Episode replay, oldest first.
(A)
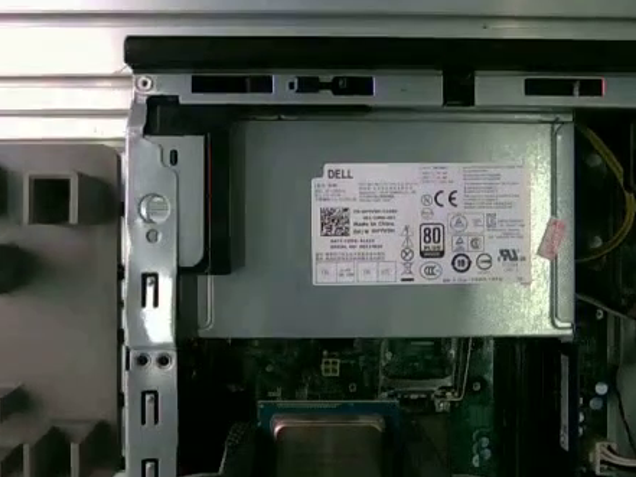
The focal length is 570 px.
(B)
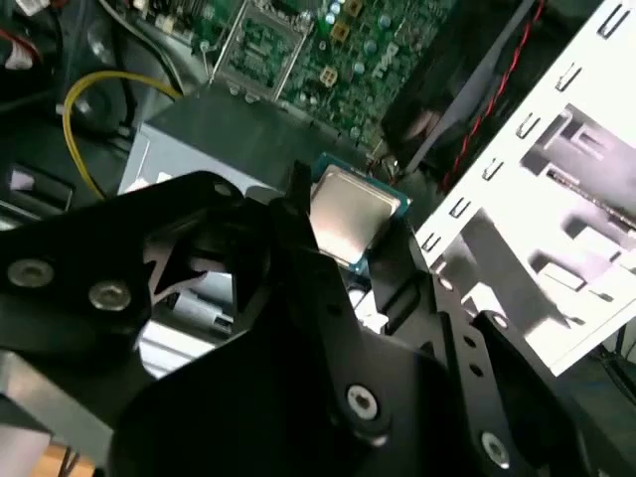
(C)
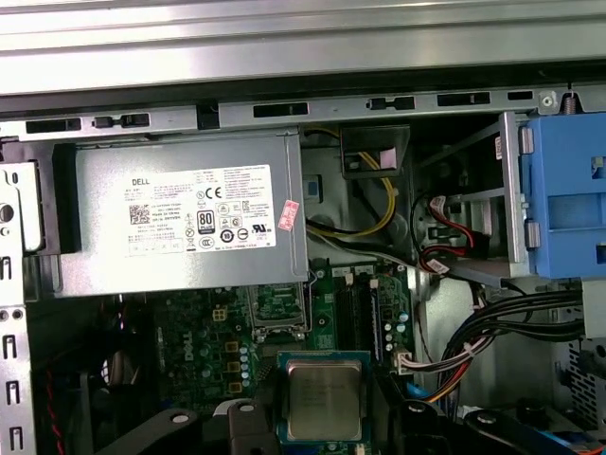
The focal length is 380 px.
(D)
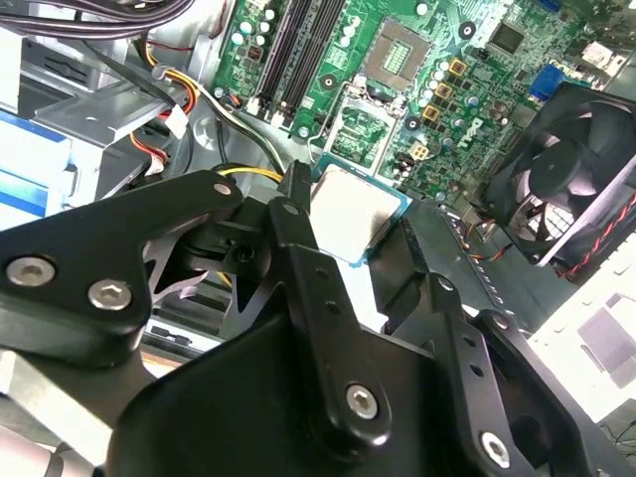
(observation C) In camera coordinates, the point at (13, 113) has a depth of 17.9 cm.
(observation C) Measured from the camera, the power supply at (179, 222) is 19.4 cm away.
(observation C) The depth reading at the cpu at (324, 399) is 14.7 cm.
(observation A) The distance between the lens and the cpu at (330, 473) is 14.8 cm.
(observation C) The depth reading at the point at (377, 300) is 31.3 cm.
